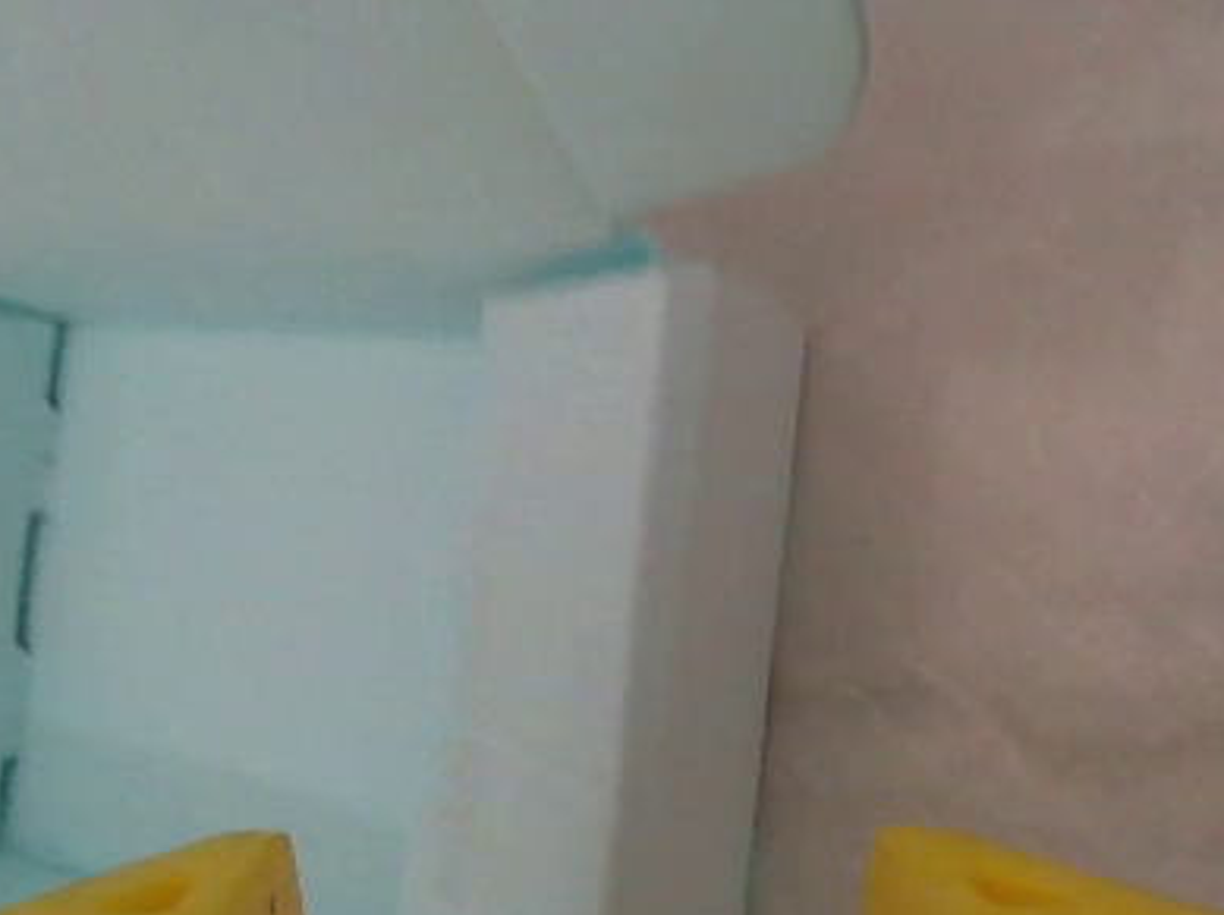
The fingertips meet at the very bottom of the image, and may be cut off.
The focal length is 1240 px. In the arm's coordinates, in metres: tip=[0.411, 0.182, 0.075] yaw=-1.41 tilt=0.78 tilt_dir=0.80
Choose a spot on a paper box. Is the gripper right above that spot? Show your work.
Paper box: pixel (228, 583)
Going straight down, the gripper lands at: (849, 786)
Offset right in the image ≈ -0.104 m
Offset up in the image ≈ 0.025 m
Image right, in the arm's axes = (cos(yaw), sin(yaw)) = (cos(-1.41), sin(-1.41)) = (0.160, -0.987)
Image up, in the arm's axes = (-sin(yaw), cos(yaw)) = (0.987, 0.160)
Move = offset right × image right + offset up × image up = -0.104 × (0.160, -0.987) + 0.025 × (0.987, 0.160) = (0.008, 0.107) m
New position = tip + move = (0.411, 0.182) + (0.008, 0.107) = (0.419, 0.289) m
Distance to move = √(0.008² + 0.107²) = 0.107 m
Lined up (within 0.02 m)? 0.107 ≥ 0.02, so no
